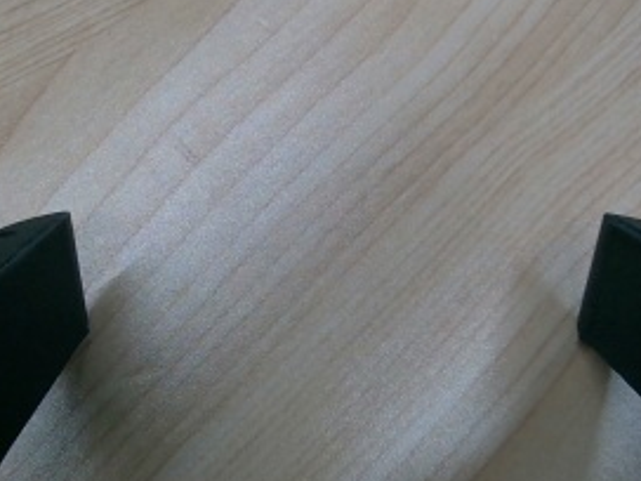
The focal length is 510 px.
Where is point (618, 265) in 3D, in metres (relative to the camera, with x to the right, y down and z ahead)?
(0.044, 0.004, 0.079)

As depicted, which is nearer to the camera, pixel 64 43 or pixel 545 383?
pixel 545 383

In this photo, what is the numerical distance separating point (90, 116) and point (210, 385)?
6.7cm

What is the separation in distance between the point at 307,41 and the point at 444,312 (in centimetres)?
7.2

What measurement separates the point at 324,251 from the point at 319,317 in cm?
1.4

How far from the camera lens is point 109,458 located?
86 millimetres

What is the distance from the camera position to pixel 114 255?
100 millimetres

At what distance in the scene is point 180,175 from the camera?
0.354 ft

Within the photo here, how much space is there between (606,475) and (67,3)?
0.156 metres

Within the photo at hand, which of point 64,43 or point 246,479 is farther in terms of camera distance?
point 64,43

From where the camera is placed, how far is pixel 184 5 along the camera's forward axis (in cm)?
12.7

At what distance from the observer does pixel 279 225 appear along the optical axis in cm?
10.5

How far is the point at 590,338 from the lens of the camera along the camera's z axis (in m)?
0.097

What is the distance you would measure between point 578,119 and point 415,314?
0.062 m

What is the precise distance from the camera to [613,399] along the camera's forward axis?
95 millimetres

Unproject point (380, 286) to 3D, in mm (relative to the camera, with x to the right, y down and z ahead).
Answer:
(12, 9, 101)

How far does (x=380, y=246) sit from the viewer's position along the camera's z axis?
104 mm

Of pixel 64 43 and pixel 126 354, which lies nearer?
pixel 126 354

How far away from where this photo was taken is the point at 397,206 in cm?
10.8

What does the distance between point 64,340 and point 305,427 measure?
0.140 feet

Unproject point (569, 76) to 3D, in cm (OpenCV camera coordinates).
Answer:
(5.9, -3.9, 12.4)
